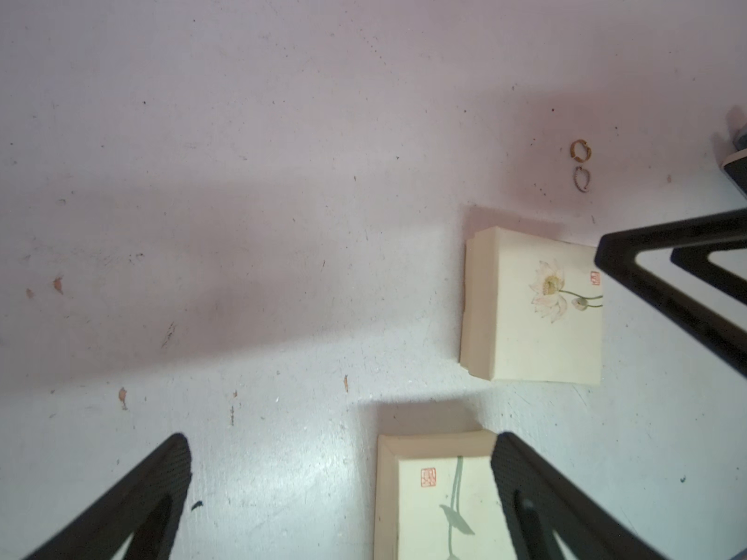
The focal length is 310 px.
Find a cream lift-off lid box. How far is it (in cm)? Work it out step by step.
Pixel: (531, 310)
Edges: (529, 381), (537, 236)
Apparent size = √((537 - 529)² + (381 - 236)²) = 145 px
True size ≈ 8.5 cm
Distance from the camera = focal length × true size / apparent size = 310 × 8.5 / 145 = 18.2 cm
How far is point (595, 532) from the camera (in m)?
0.060
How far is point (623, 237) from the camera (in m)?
0.148
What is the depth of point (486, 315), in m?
0.196
